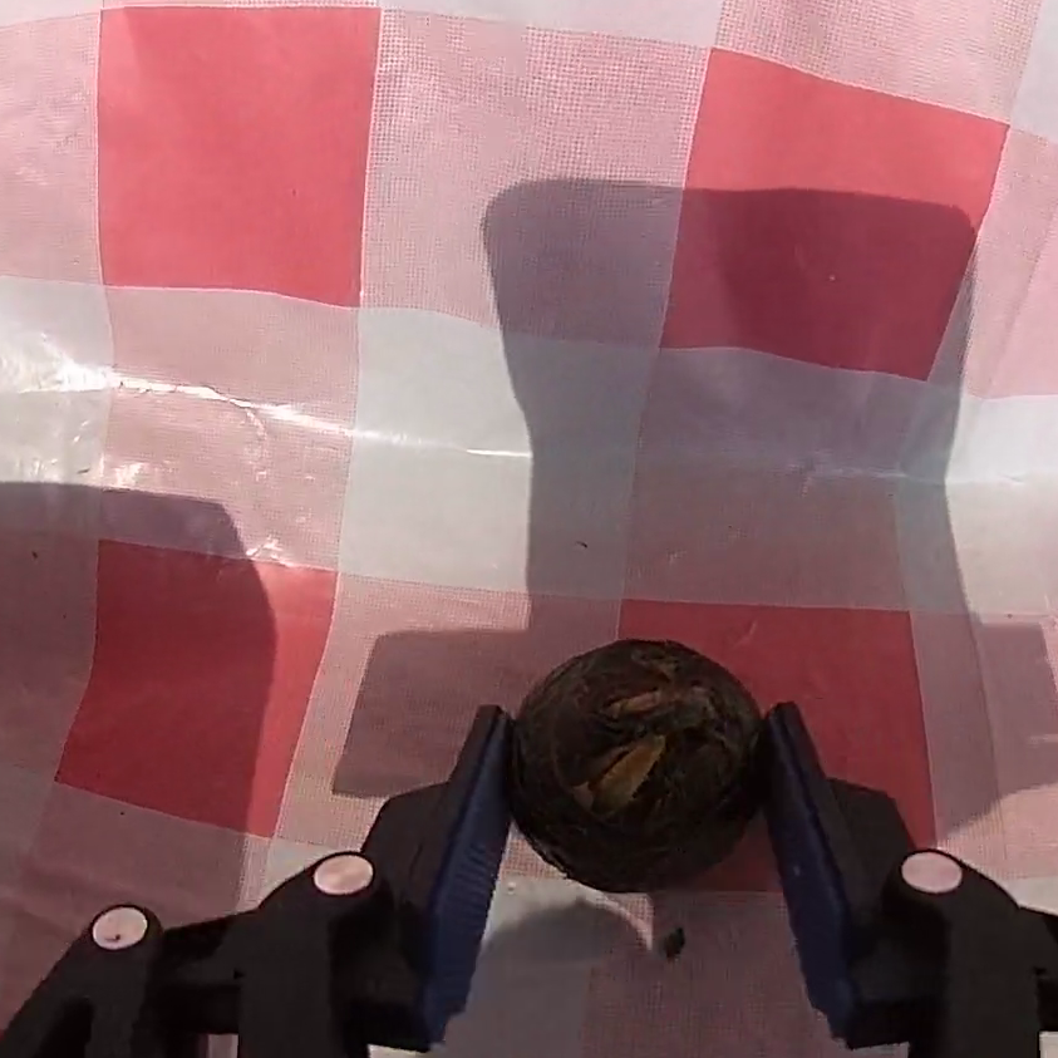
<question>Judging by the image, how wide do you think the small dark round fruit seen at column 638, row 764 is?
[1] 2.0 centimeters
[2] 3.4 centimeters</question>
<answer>2</answer>
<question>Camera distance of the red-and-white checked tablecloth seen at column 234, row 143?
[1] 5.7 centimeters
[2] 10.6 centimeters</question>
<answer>2</answer>
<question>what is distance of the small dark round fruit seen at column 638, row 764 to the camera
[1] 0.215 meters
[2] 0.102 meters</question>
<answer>2</answer>
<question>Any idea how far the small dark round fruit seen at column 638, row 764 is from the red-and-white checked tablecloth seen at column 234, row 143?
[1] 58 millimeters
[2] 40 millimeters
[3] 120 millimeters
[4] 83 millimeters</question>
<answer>3</answer>
